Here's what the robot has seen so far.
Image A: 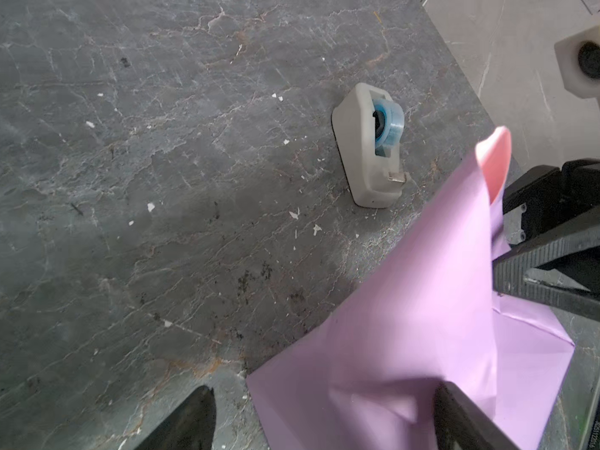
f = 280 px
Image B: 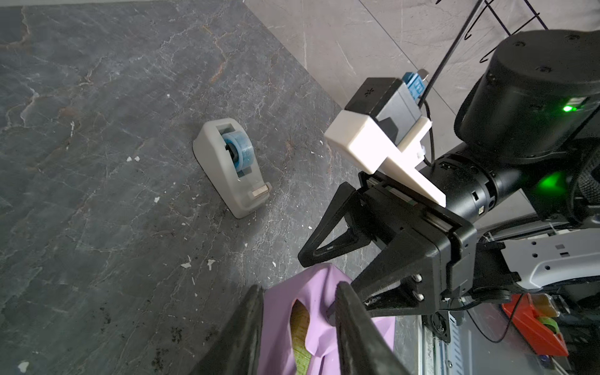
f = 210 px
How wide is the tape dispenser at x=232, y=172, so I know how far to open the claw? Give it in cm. roughly 6.8 cm
